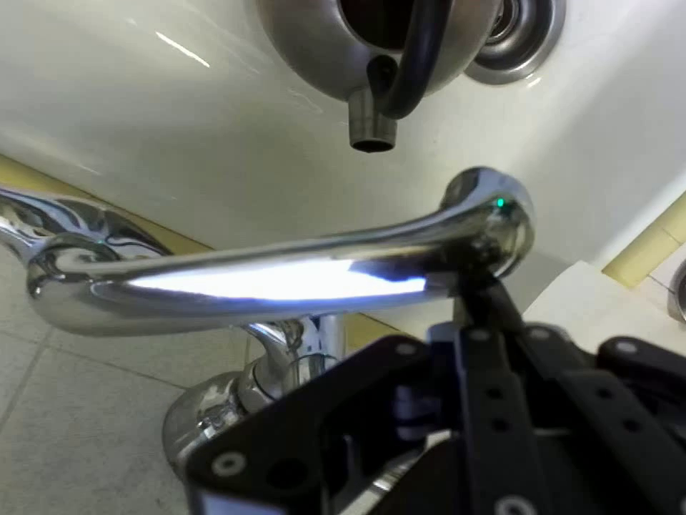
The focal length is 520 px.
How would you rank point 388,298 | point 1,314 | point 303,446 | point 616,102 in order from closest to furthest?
point 303,446 → point 388,298 → point 1,314 → point 616,102

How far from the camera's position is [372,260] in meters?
0.141

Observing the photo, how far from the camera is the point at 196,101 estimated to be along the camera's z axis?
47.5 cm

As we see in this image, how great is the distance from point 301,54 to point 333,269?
0.276 m

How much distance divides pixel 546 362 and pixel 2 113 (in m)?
0.346

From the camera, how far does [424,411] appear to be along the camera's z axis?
122mm

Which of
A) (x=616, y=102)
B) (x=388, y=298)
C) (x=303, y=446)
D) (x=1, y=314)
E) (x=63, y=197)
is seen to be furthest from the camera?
(x=616, y=102)

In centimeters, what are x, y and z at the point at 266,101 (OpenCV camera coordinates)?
(-6.8, -14.1, 48.1)

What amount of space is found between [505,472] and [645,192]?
411 millimetres

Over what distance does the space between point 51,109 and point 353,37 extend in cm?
28.2

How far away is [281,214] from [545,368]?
452mm

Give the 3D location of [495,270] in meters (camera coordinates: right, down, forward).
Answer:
(0.043, 0.004, 0.144)

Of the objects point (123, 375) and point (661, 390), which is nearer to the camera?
point (661, 390)

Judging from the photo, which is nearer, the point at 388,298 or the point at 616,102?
the point at 388,298

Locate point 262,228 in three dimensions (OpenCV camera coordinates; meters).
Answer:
(-0.082, -0.030, 0.550)

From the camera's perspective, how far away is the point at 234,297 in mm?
146

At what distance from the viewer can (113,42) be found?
44.3cm

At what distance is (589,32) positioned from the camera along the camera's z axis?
0.462 m

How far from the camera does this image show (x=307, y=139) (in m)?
0.504

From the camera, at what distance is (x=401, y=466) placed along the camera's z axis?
0.383ft

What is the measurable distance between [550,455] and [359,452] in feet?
0.127

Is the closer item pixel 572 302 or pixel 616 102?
pixel 572 302

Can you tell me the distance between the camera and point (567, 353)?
116 mm
